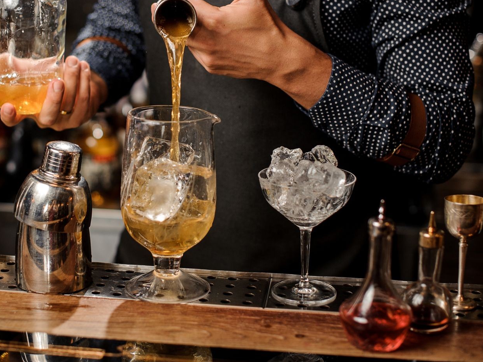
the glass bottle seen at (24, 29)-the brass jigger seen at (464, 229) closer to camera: brass jigger
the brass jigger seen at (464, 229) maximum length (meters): 0.11
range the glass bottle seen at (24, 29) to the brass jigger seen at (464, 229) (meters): 0.55
